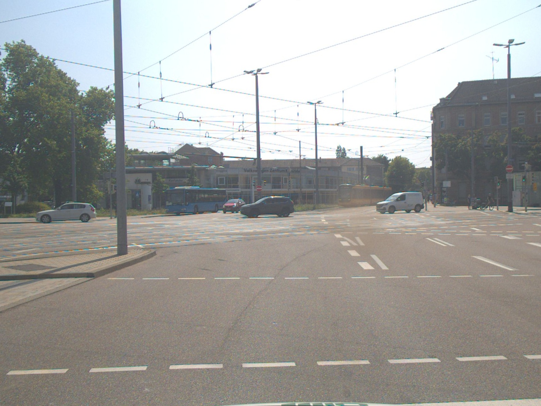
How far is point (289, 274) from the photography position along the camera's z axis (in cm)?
1163

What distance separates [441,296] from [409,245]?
31.9 ft

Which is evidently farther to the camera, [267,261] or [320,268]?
[267,261]

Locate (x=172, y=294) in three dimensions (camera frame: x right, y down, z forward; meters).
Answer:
(-1.59, 1.42, 8.94)

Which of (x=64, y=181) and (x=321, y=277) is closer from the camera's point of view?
(x=321, y=277)

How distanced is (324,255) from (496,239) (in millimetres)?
8543

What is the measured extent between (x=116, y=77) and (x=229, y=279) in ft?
21.3

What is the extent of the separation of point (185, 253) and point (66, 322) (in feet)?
28.7

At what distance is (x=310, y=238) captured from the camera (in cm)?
2056

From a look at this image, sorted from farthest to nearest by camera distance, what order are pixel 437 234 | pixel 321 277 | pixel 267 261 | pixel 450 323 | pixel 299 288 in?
pixel 437 234
pixel 267 261
pixel 321 277
pixel 299 288
pixel 450 323

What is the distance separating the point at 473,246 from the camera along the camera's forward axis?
704 inches

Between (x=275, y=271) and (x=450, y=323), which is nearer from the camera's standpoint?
(x=450, y=323)

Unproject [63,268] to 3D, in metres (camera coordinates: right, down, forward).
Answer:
(-4.29, 1.29, 11.51)

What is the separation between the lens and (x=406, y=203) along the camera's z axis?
4918 centimetres

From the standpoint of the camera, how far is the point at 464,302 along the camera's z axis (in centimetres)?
830

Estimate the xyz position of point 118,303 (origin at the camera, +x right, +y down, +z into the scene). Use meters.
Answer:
(-2.26, 1.44, 8.27)

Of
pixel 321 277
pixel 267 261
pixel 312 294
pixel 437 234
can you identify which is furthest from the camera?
pixel 437 234

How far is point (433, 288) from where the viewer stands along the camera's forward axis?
9.66m

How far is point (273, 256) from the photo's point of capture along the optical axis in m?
15.1

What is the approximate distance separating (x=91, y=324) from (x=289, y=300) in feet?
9.71

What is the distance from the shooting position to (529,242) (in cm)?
1913

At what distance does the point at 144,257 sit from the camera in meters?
13.9

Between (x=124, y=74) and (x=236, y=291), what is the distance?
752 centimetres
